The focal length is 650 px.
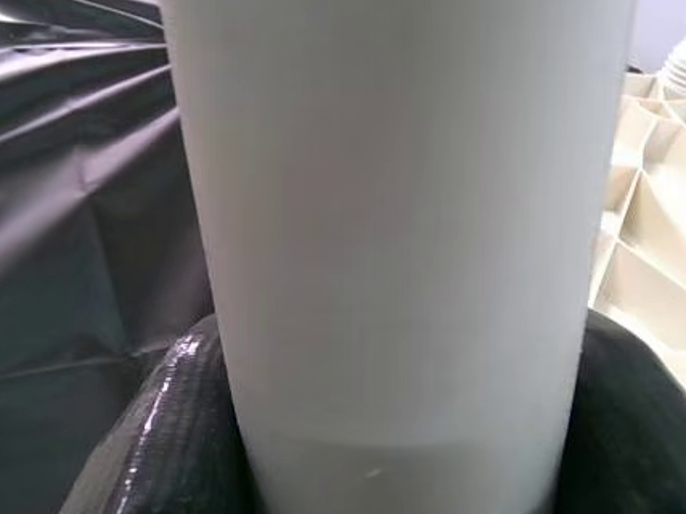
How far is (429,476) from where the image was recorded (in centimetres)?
5.9

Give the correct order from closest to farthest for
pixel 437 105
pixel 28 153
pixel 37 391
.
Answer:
pixel 437 105
pixel 37 391
pixel 28 153

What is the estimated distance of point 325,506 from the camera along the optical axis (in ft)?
0.208

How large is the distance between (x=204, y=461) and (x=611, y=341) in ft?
0.145

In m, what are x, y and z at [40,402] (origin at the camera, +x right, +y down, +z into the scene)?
(-0.110, 0.053, 0.232)

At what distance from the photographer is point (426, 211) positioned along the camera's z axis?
0.170ft

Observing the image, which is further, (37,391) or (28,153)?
(28,153)

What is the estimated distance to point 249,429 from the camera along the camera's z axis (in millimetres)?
66

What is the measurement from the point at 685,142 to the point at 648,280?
0.217 meters

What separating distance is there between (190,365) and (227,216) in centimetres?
2.2

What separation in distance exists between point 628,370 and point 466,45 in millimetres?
37

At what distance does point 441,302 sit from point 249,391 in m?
0.022

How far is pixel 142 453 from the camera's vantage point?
0.197ft

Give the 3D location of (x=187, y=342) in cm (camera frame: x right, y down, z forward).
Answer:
(-1.8, 1.0, 7.5)

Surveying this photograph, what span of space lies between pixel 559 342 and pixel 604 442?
0.011 metres

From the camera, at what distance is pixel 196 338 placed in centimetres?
7.6

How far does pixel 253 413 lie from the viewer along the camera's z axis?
64mm

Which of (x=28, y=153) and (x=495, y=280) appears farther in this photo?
(x=28, y=153)

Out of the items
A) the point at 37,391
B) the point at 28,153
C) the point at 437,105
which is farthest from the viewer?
the point at 28,153

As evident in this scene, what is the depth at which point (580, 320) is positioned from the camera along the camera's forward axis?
6.2 centimetres

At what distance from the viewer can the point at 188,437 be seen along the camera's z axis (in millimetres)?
61

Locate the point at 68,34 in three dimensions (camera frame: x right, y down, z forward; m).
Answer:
(-0.188, -0.152, 0.440)

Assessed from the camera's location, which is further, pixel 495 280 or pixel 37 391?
pixel 37 391
